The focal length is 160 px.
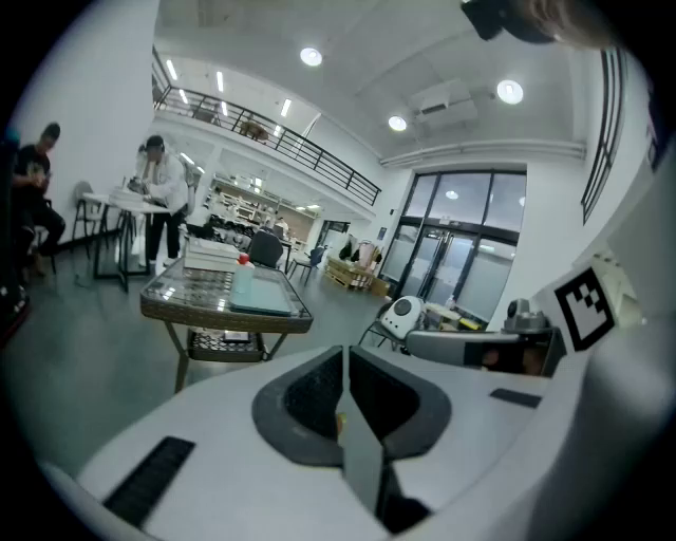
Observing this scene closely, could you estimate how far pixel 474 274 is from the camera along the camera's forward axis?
10.223ft

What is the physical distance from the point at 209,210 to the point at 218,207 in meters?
0.23

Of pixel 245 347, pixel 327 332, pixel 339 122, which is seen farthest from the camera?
pixel 339 122

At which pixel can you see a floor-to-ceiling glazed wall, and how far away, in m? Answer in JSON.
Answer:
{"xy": [453, 242], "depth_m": 3.672}

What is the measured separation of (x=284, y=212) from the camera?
20.511 ft

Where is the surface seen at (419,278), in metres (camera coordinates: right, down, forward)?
(2.225, 0.235, 4.195)

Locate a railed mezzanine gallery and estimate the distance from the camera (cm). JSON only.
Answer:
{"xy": [285, 133], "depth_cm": 381.0}

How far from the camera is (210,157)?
281.1 cm

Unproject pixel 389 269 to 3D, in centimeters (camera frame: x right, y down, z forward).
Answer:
(160.6, -0.2, 510.4)

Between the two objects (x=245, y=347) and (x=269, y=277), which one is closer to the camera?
(x=245, y=347)

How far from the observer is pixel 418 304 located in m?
1.40

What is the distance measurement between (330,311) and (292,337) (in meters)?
1.03

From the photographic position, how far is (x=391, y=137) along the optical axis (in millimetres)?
4277

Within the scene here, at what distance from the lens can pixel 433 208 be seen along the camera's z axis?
4.24 metres

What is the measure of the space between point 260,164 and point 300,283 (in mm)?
3490

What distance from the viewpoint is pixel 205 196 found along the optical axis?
304.7cm

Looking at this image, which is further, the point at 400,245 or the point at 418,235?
the point at 400,245

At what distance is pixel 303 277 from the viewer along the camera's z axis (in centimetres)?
368.9

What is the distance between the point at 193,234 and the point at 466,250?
6595mm
